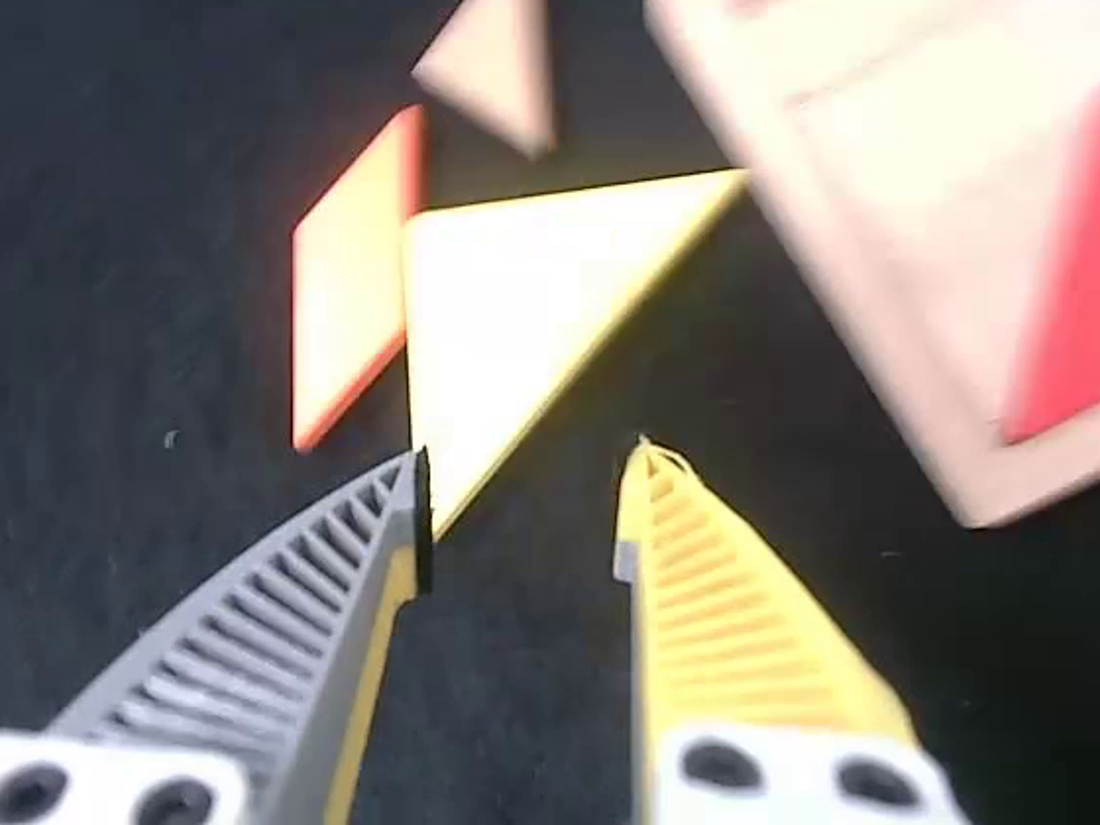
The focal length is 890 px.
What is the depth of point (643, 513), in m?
0.11
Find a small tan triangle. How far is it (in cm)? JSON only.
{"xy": [488, 63], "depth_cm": 19.9}
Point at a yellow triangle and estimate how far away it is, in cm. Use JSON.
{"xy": [521, 285], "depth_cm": 18.3}
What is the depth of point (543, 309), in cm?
18.1
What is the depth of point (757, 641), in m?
0.09
